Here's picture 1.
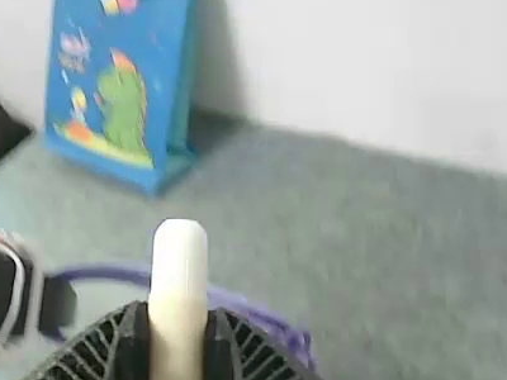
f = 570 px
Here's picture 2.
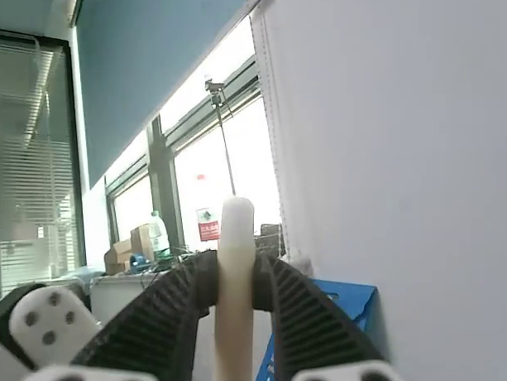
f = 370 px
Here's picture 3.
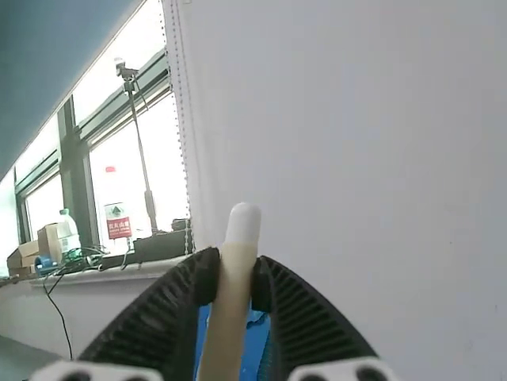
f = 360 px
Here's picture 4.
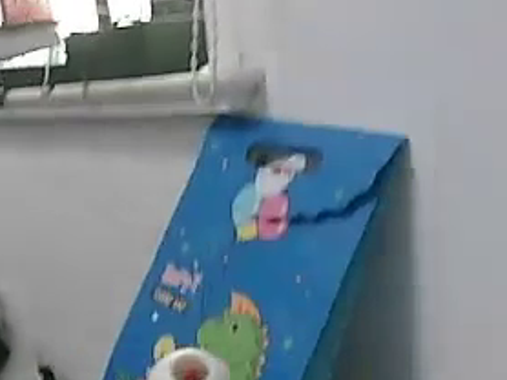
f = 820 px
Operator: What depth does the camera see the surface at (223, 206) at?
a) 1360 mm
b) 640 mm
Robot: b
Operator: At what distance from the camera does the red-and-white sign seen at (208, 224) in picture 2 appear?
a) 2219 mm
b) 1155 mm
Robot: b
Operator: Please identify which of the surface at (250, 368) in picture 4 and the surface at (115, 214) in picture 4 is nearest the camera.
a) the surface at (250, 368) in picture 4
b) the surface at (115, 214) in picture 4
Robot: a
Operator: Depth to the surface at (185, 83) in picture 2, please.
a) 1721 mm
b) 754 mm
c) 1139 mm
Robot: c
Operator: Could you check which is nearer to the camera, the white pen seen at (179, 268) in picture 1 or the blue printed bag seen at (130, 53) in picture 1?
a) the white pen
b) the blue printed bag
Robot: a
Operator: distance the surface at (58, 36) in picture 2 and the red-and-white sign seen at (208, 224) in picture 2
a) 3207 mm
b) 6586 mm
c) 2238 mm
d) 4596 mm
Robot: c
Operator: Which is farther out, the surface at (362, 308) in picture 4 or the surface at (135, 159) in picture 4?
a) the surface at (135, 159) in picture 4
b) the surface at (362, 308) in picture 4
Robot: a
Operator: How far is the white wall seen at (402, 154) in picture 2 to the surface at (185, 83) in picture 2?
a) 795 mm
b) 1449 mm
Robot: a
